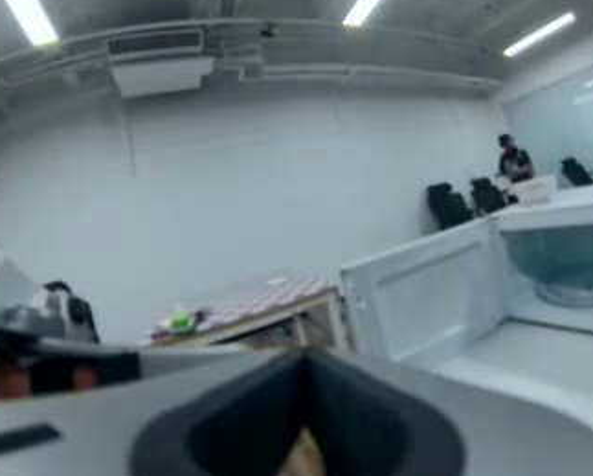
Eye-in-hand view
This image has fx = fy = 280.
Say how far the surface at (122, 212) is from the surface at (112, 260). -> 1.7 ft
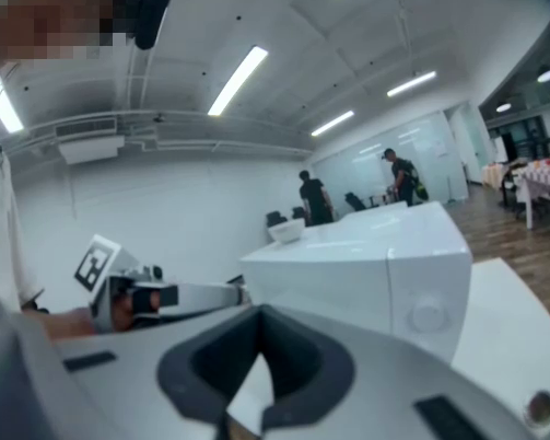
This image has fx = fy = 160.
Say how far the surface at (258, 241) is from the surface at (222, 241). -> 3.0 ft
